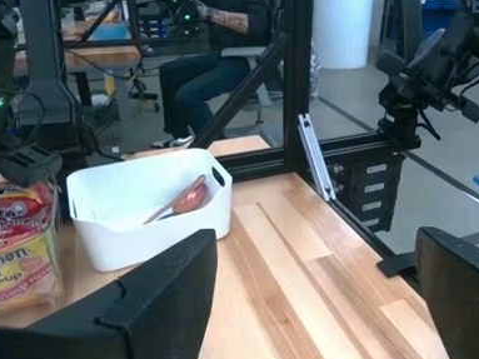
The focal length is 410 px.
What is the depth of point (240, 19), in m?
2.064
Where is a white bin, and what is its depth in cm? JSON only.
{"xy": [118, 192], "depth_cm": 59.2}
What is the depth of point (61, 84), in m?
0.546
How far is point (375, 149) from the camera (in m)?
0.816
